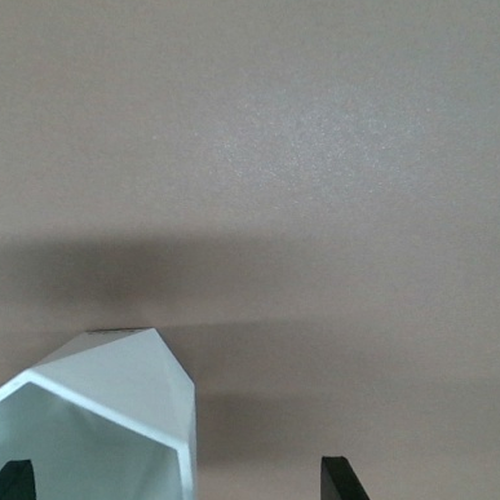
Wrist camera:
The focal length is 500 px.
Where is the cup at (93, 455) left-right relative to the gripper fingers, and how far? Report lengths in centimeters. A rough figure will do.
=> 4 cm to the left
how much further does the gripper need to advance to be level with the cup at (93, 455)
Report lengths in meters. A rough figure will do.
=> 0.05 m
